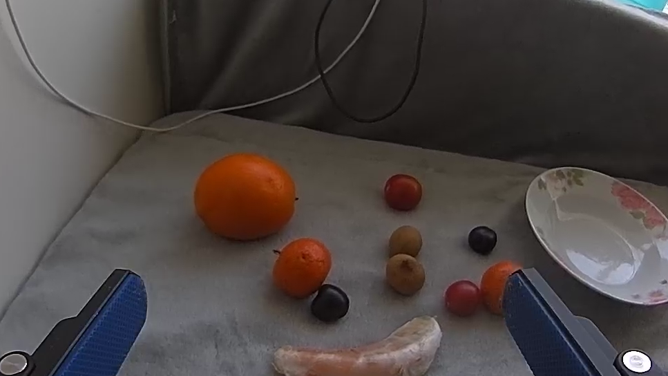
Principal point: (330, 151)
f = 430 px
Provide the 3D position vector of the peeled citrus segment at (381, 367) in the camera's frame, axes x right, y down, z forward, in cm. (3.1, 12.2, 21.2)
